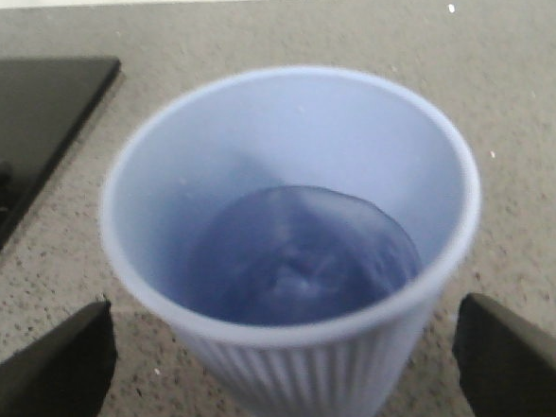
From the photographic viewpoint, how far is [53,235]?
25.1 centimetres

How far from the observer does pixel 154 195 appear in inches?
4.93

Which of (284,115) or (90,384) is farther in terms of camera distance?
(284,115)

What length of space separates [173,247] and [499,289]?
14.7 centimetres

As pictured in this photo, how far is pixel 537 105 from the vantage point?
289 millimetres

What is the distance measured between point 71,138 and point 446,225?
268 mm

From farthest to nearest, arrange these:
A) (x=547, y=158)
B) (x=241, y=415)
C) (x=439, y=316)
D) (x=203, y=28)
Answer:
(x=203, y=28) → (x=547, y=158) → (x=439, y=316) → (x=241, y=415)

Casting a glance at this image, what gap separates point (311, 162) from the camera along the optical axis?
14.9 centimetres

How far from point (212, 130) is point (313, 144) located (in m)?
0.031

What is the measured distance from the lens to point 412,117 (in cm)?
11.8

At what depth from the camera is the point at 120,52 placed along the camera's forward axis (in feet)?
1.271

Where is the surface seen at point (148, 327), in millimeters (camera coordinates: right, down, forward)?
(-57, 53, 207)

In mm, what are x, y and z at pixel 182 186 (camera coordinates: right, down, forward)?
(-28, -6, 135)

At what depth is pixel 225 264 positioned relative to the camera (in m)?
0.153

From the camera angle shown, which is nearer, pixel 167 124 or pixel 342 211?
pixel 167 124

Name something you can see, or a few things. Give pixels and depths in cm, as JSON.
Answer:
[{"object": "light blue cup", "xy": [291, 264], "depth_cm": 16.0}]

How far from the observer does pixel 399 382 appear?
17.8cm

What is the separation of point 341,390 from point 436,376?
8.5 cm
